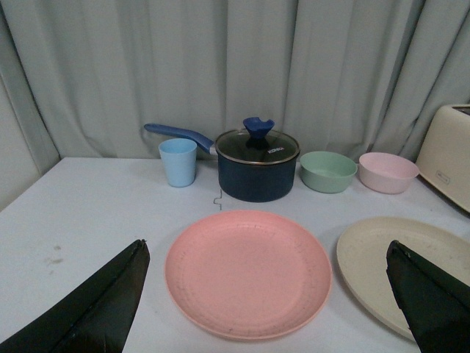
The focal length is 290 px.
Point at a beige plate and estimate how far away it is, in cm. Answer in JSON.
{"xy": [363, 244], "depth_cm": 46.3}
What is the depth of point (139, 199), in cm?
58.0
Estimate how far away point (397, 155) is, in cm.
70.4
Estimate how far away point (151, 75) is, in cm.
59.3
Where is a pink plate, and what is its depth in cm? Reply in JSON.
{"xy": [248, 273], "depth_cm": 42.5}
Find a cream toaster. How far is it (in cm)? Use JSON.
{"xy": [443, 162], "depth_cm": 59.4}
